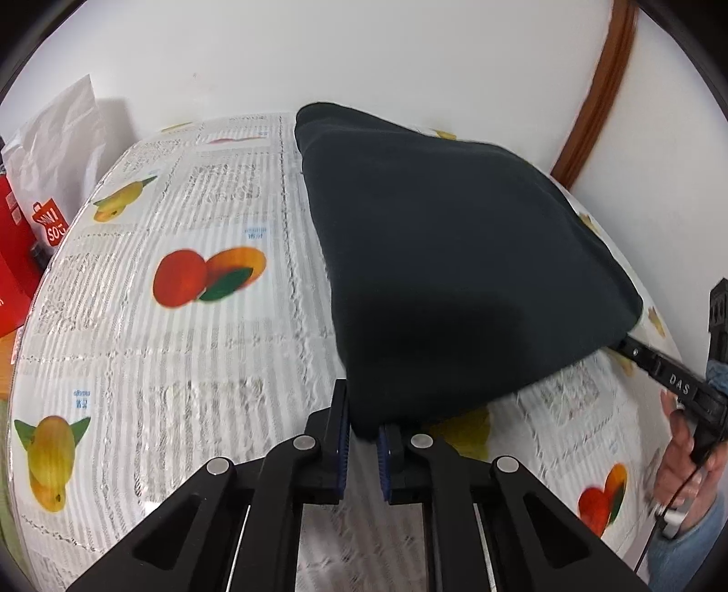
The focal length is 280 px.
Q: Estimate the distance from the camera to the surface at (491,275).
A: 13.7 centimeters
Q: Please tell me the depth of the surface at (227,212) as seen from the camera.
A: 20.0 centimeters
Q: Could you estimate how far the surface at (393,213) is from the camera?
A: 15.4 centimeters
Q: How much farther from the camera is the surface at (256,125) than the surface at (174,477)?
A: 23.2 centimeters
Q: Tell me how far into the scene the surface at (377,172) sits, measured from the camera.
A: 17.5 centimeters
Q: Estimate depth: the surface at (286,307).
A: 15.8 centimeters
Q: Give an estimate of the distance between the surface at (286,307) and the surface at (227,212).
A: 11.0 centimeters
